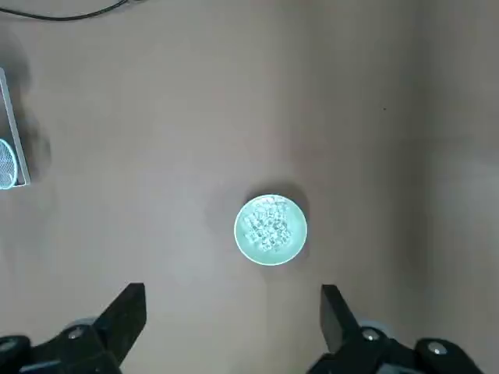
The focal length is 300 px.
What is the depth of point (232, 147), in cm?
59.3
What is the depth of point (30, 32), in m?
0.572
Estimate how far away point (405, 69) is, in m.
0.572
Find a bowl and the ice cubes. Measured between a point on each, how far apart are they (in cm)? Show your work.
Bowl: pixel (270, 243), depth ≈ 59.8 cm
Ice cubes: pixel (267, 223), depth ≈ 59.4 cm
Offset in the image plane ≈ 4.1 cm
Depth offset = 59.8 − 59.4 = 0.4 cm
Total distance = √(offset in the image plane² + depth offset²) = √(4.1² + 0.4²) = 4.1 cm
